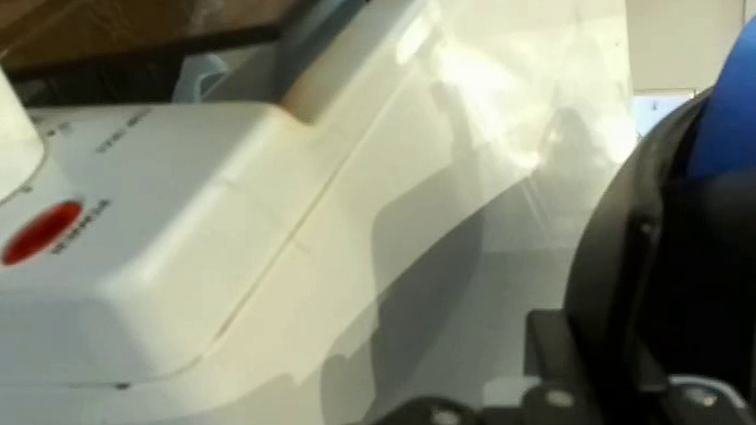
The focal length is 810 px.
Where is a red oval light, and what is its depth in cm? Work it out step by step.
Location: (40, 232)
Opposite edges: (3, 264), (76, 202)
Size in the image = sqrt((76 - 3)^2 + (264 - 202)^2) = 96 px
Real size ≈ 1.6 cm
Distance from the camera = focal length * real size / size in the image = 810 * 1.6 / 96 = 13.5 cm
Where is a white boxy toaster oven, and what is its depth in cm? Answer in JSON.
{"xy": [179, 318], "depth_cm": 12.5}
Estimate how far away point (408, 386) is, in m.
0.194
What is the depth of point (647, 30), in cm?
324.3
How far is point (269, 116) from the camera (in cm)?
14.8
